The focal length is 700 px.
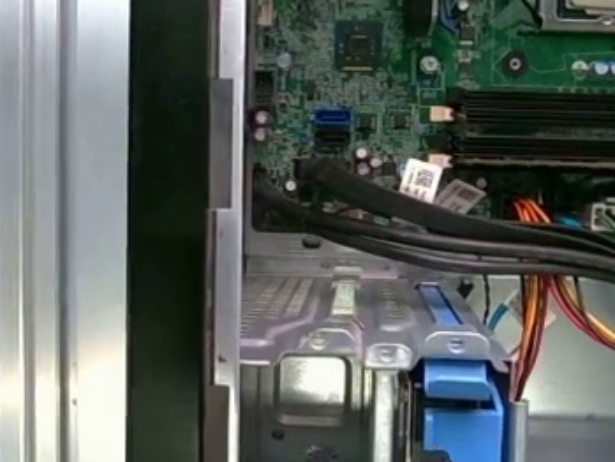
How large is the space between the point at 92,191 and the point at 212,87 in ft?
0.645

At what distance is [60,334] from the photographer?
35.6 cm

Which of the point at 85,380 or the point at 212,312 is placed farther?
the point at 85,380

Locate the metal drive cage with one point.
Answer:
[321, 369]

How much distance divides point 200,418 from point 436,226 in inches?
4.57

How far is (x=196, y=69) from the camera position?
0.543 ft

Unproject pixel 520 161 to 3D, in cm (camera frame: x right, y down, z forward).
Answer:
(8.7, -2.9, 28.0)

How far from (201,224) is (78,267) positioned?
0.205 metres

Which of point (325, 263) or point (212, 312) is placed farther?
point (325, 263)

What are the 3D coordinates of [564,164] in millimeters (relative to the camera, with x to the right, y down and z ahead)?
(106, -27, 281)

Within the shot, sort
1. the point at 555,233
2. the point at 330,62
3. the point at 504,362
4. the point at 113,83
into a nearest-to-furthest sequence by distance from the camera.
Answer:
the point at 504,362 < the point at 555,233 < the point at 330,62 < the point at 113,83

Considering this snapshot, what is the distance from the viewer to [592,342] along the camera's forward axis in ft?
1.106

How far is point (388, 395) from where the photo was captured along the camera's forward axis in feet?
0.618

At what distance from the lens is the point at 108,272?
1.153 ft

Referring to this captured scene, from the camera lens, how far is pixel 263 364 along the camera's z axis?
0.614 feet

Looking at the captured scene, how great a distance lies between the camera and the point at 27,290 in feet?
1.167

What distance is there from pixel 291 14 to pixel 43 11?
125mm

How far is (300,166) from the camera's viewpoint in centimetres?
29.7
